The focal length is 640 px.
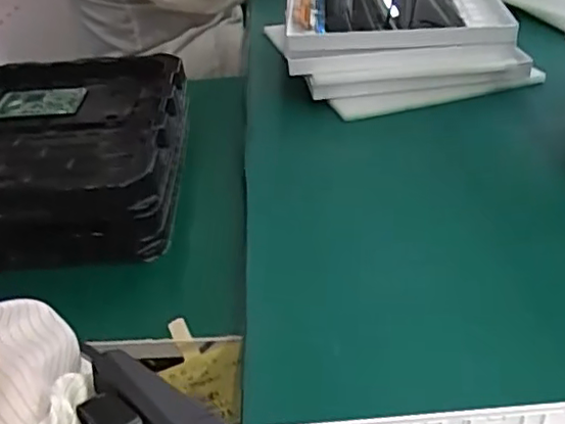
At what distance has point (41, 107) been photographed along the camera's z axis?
0.701m

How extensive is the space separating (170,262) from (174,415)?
0.321m

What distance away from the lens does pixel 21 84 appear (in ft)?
2.444

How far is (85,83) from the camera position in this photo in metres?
0.771

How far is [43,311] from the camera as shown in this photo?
12.60 inches

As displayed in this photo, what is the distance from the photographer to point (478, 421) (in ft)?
1.141

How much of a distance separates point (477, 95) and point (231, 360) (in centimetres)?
47.8

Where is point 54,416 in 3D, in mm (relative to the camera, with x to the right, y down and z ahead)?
(-94, 84, 260)

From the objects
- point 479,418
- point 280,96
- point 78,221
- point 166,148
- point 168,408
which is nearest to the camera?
point 168,408

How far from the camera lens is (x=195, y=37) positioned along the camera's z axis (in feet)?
5.169

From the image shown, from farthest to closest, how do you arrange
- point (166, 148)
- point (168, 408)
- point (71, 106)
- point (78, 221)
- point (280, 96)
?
point (280, 96) → point (71, 106) → point (166, 148) → point (78, 221) → point (168, 408)

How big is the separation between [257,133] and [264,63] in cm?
27.7

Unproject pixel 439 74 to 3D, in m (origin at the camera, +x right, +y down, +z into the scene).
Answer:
(0.184, -0.163, 0.765)

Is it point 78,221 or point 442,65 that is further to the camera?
point 442,65

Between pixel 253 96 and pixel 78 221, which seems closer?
pixel 78 221

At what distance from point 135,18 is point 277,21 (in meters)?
0.652

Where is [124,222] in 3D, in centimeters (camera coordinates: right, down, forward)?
(-13.0, 0.8, 51.7)

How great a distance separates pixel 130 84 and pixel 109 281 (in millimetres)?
302

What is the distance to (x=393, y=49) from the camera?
76.7 centimetres

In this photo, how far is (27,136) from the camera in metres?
0.655

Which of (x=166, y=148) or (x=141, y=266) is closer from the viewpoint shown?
(x=141, y=266)

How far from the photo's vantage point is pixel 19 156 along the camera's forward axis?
622 millimetres

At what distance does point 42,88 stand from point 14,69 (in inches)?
2.68
